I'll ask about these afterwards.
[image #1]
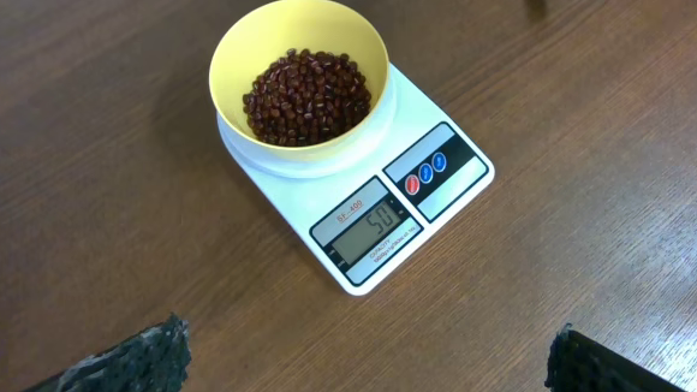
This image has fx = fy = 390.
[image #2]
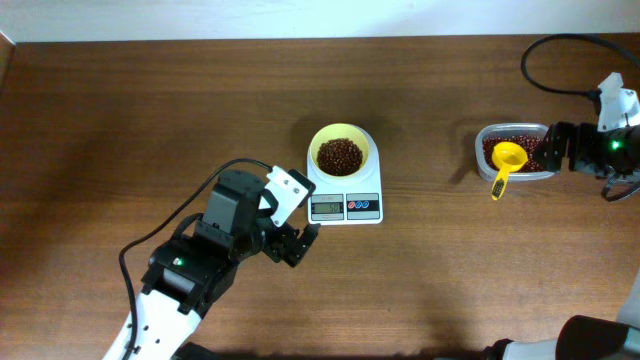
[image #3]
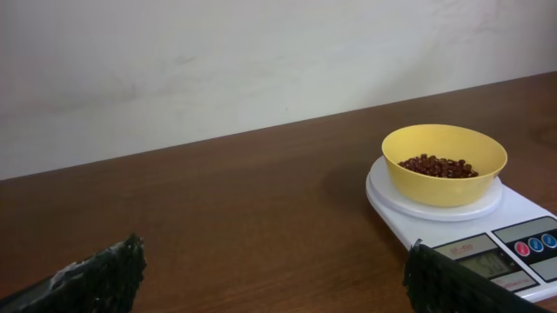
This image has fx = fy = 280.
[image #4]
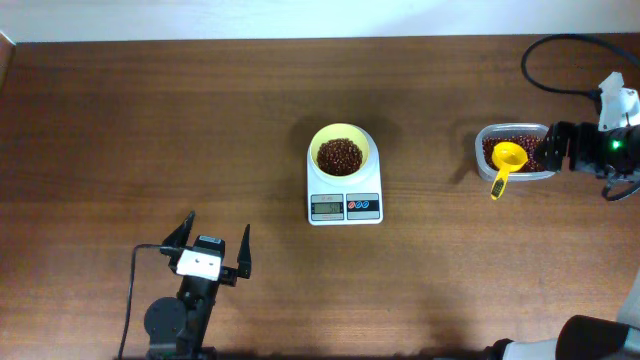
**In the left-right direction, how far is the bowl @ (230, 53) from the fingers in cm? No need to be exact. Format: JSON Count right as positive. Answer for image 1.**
{"right_cm": -10}

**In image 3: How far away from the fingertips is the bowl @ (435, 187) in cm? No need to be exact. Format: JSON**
{"value_cm": 23}

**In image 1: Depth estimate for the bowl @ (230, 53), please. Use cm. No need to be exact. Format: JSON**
{"value_cm": 27}

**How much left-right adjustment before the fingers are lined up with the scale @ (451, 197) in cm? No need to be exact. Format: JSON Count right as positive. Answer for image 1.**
{"right_cm": 6}

